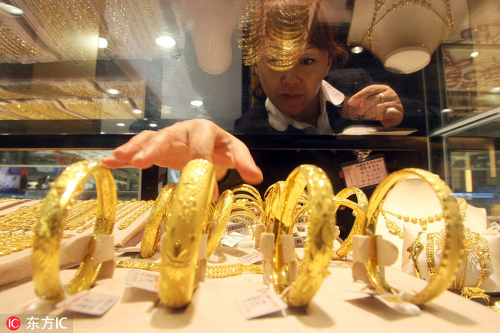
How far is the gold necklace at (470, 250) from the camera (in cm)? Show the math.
Edges: (467, 228), (467, 298)
True size ~ 6.2 cm
Apparent size = 298 - 228 = 70 px
Focal length ~ 280 px
Distance = focal length * true size / apparent size = 280 * 6.2 / 70 = 24.8 cm
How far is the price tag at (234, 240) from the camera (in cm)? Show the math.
Edges: (220, 242), (245, 236)
True size ~ 3.0 cm
Apparent size = sqrt((245 - 220)**2 + (242 - 236)**2) = 26 px
Distance = focal length * true size / apparent size = 280 * 3.0 / 26 = 32.3 cm
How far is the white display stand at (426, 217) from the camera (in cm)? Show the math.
Edges: (392, 265), (487, 224)
True size ~ 13.5 cm
Apparent size = sqrt((487 - 392)**2 + (265 - 224)**2) = 103 px
Distance = focal length * true size / apparent size = 280 * 13.5 / 103 = 36.7 cm
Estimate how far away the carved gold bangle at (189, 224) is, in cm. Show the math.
Edges: (198, 159), (171, 308)
True size ~ 7.3 cm
Apparent size = sqrt((198 - 171)**2 + (308 - 159)**2) = 151 px
Distance = focal length * true size / apparent size = 280 * 7.3 / 151 = 13.5 cm
